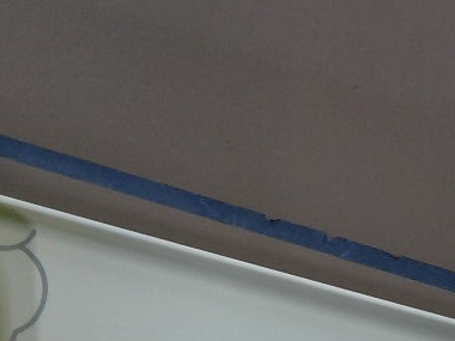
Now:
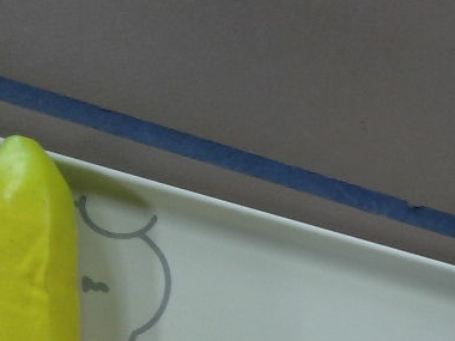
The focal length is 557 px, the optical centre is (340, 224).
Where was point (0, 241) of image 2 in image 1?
out of view
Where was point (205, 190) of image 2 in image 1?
[80, 206]
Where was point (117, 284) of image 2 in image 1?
[1, 289]
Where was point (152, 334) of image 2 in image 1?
[31, 332]
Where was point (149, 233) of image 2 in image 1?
[28, 246]
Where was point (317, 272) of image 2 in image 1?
[179, 278]
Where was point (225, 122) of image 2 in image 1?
[100, 143]
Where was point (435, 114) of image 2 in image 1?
[294, 134]
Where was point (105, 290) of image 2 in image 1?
out of view
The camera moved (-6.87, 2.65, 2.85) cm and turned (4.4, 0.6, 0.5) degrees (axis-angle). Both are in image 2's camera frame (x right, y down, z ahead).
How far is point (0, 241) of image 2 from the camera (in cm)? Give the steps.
Same point in image 1: out of view, so can't triangulate
Depth ≈ 18.5 cm
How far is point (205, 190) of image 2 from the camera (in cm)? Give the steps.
Same point in image 1: (80, 206)
Lens distortion: small
With the camera's turn undone = (80, 206) rotated by (-4.4, -0.6, -0.5) degrees = (73, 251)
Shift in x = 73 - 205 = -132 px
Pixels from centre = 73 - 340 = -267 px
Depth = (focal length × move right - pixels from centre × move ahead) / shift = (557 × (-6.87) - (-267) × 2.85) / (-132) = (-3826.59 - (-760.95)) / (-132) = -3065.64 / (-132) = 23.2 cm
